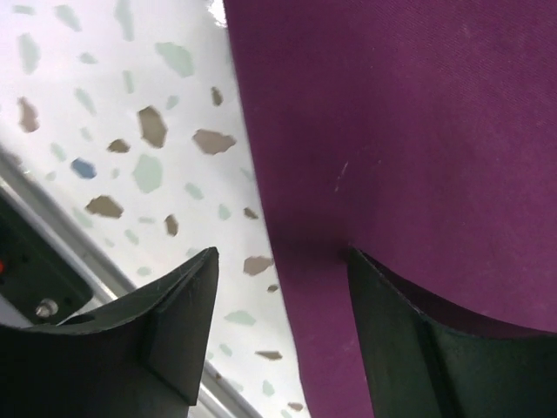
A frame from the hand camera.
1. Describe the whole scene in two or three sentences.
Two dark gripper fingers reach in from the bottom of the view, above the edge of a smooth purple cloth. The cloth covers the right side of a white surface speckled with brown, pale green and blue chips. At the lower left, past the edge of the surface, there is a dark object with a small round metallic part.
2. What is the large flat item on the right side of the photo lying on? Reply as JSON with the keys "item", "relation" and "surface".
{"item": "cloth", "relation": "on", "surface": "speckled tabletop"}
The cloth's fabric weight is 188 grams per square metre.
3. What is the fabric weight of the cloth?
The cloth's fabric weight is 188 grams per square metre.
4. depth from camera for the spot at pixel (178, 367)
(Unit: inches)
approximately 3.7 inches
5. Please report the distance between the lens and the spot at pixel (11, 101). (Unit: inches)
approximately 7.5 inches
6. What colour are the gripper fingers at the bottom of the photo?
Black
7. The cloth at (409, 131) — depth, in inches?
approximately 5.7 inches
